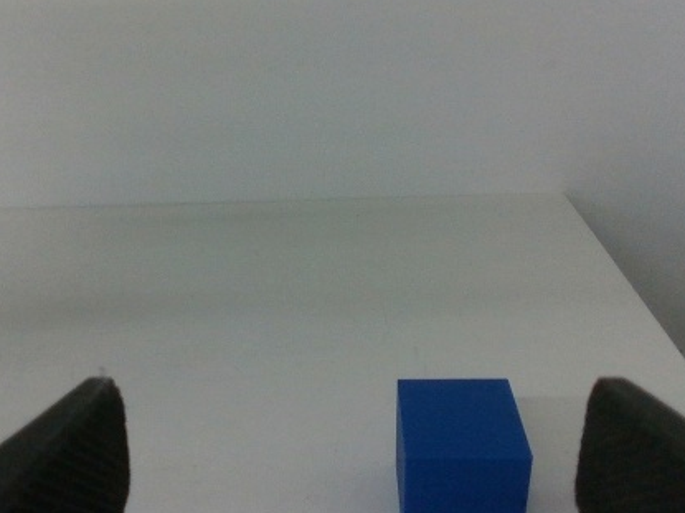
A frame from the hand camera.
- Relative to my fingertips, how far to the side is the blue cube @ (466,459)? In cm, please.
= right: 5.4
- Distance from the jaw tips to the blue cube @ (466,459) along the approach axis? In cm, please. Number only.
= 14.6
